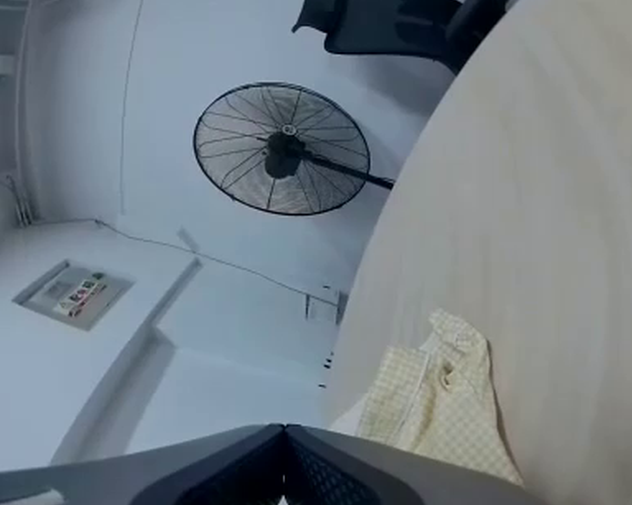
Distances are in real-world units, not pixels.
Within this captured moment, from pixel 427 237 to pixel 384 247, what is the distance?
14.5 cm

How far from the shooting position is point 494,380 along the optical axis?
17.3 cm

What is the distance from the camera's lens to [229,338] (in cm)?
111.5

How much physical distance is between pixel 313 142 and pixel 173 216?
1.001 m

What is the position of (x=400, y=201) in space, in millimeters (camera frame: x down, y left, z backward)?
(-103, -166, -488)

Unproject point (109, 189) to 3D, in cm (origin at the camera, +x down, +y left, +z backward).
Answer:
(-49.2, 137.5, -138.4)

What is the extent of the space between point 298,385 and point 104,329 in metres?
0.924

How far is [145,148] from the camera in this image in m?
1.319

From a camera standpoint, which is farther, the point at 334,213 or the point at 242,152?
the point at 334,213

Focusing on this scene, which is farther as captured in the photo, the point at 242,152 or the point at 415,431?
the point at 242,152

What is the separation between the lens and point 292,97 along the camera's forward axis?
114.6 centimetres

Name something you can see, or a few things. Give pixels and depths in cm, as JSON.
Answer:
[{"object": "pants", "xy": [443, 397], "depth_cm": 19.5}]

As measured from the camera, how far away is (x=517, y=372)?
15.7 cm

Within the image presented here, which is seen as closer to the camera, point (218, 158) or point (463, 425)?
point (463, 425)

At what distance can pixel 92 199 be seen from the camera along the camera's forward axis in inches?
54.78

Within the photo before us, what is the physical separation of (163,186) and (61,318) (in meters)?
0.967

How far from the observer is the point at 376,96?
1285 mm

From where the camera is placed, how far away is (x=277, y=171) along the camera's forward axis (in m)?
1.145
